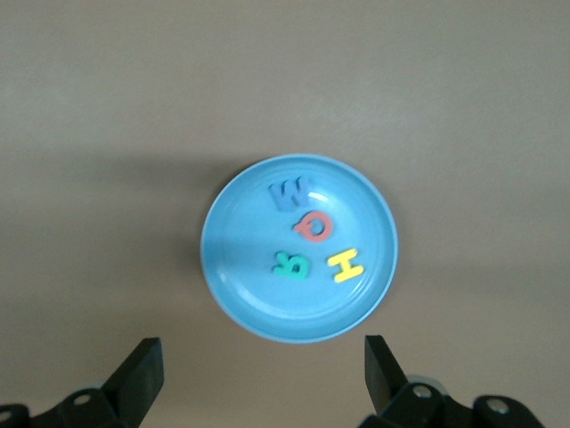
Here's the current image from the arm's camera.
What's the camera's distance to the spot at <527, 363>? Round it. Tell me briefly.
The distance from the camera to the spot at <527, 363> is 39 cm.
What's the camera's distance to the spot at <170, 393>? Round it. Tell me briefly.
The distance from the camera to the spot at <170, 393> is 41 cm.
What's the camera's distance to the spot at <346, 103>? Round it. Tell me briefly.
The distance from the camera to the spot at <346, 103> is 34 cm.
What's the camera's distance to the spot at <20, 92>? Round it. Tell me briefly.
The distance from the camera to the spot at <20, 92> is 34 cm.
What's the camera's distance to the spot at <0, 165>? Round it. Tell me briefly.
The distance from the camera to the spot at <0, 165> is 36 cm.
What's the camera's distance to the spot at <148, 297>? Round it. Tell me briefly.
The distance from the camera to the spot at <148, 297> is 38 cm.
